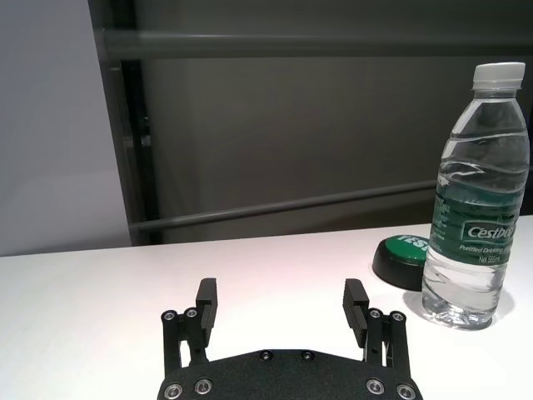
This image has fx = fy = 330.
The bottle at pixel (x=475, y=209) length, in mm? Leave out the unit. 222
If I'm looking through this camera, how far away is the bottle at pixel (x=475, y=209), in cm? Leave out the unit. 25.6
